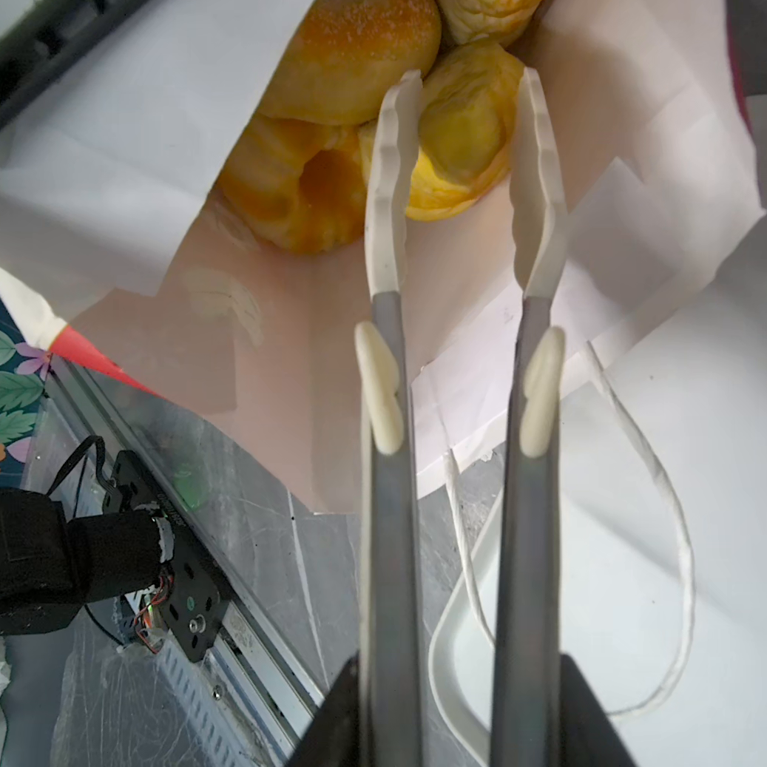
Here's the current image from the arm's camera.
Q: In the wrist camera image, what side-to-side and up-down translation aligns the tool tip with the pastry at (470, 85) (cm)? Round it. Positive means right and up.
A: 1, 10
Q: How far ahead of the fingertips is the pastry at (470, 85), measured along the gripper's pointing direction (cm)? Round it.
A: 13
